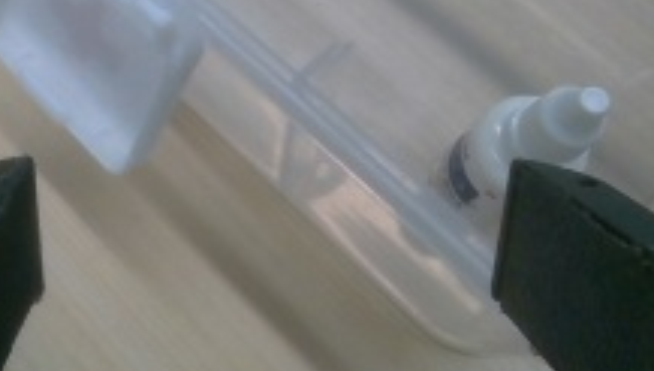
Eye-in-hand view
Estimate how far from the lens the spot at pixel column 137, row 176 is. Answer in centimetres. 23.0 cm
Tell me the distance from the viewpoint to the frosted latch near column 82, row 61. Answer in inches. 6.8 in
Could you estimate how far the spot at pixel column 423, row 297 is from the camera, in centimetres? 23.3 cm
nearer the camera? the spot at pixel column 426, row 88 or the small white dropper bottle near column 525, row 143 the small white dropper bottle near column 525, row 143
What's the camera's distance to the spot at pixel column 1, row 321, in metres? 0.078 m
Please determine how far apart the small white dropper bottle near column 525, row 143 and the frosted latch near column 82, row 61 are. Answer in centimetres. 12.0 cm
